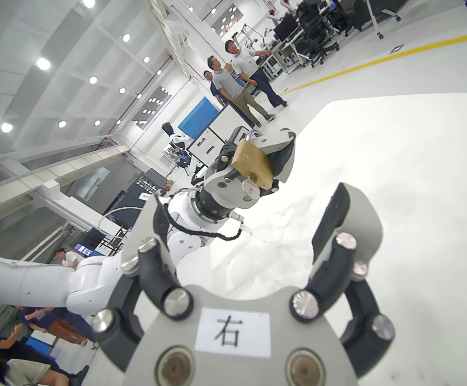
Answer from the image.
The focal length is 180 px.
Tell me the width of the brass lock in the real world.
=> Roughly 3.2 cm
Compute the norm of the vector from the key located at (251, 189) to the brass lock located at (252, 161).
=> Roughly 4.4 cm
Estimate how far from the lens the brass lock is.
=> Roughly 16.6 cm
